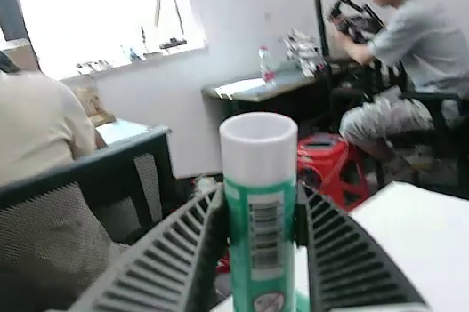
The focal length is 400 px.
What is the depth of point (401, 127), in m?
1.977
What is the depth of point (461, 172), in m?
2.073
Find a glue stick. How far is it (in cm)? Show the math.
Position in the image: (260, 214)
Endpoints: (230, 221), (293, 221)
Apparent size = 293 − 230 = 63 px
True size ≈ 1.8 cm
Depth = focal length × true size / apparent size = 400 × 1.8 / 63 = 11.4 cm
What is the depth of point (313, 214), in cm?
11.2
